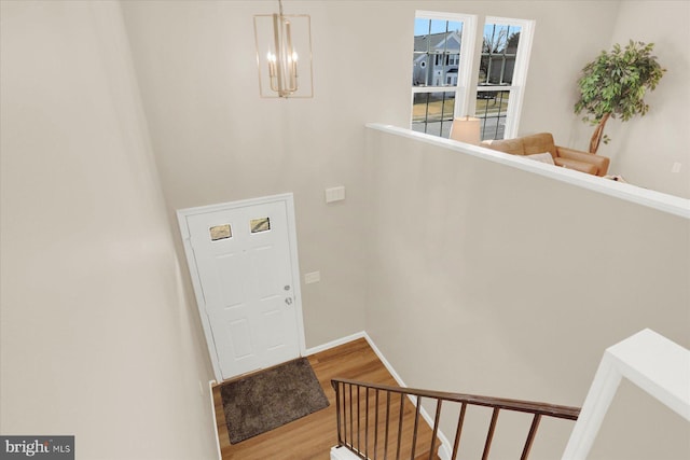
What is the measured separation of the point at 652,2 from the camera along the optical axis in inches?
177

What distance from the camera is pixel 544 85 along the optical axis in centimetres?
481

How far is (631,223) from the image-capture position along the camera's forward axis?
1.48 meters

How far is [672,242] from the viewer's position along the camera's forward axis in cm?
135

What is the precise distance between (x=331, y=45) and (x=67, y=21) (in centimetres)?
262

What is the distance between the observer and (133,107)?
7.20ft

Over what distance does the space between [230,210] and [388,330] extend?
2.29 m

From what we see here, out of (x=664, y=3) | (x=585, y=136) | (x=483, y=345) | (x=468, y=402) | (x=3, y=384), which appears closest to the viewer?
(x=3, y=384)

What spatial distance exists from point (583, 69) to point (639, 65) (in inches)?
24.7

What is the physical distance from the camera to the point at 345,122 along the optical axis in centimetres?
360

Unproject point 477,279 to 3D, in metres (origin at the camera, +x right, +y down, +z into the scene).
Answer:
(0.97, 0.36, 2.50)

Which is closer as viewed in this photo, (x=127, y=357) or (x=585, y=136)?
(x=127, y=357)

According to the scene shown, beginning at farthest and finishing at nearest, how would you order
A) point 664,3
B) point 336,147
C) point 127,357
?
point 664,3 → point 336,147 → point 127,357

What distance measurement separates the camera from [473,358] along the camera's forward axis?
2.70 m

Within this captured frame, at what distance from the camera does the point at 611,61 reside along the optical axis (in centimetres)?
459

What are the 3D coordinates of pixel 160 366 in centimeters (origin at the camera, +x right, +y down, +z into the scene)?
(-74, 55, 136)

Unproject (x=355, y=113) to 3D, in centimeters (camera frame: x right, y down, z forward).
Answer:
(11, -123, 361)

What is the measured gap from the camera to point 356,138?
3.71m

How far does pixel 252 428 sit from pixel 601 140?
6.37 metres

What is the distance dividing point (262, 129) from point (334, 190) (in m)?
0.99

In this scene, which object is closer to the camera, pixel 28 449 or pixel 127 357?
pixel 28 449

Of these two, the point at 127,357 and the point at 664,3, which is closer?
the point at 127,357

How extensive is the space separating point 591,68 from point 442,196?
400 cm
